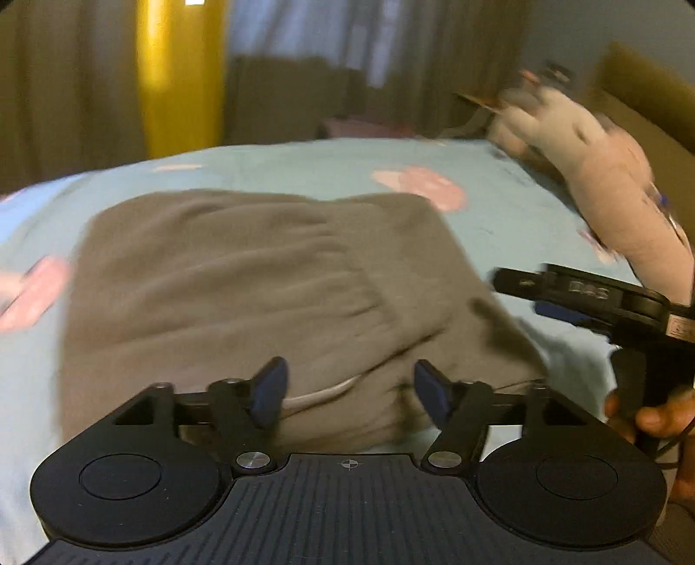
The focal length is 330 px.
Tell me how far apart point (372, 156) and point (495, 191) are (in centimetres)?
21.8

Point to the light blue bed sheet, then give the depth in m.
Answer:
(499,208), 0.456 m

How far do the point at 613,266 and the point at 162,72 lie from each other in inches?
51.32

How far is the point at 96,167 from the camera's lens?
81.2 cm

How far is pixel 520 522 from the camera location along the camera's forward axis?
40 mm

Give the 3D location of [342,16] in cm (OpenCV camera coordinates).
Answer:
(-3.4, -99.5, 89.0)

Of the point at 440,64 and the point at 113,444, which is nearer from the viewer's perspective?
the point at 113,444

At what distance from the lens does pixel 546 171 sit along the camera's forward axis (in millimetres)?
570

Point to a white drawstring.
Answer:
(321,393)

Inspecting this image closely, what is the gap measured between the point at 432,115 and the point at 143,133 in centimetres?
122.1

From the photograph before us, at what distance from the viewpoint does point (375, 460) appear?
6.2 centimetres

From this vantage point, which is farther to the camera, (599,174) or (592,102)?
(592,102)

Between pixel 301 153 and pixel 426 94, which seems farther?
pixel 426 94

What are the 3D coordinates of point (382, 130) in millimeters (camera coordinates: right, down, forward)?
(123, -611, 1163)

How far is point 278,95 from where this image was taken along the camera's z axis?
102.1 cm

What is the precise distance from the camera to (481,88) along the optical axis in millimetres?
1323

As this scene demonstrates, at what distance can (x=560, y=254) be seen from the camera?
0.406 meters

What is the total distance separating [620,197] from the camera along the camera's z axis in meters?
0.411

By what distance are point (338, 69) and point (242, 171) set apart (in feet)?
2.965
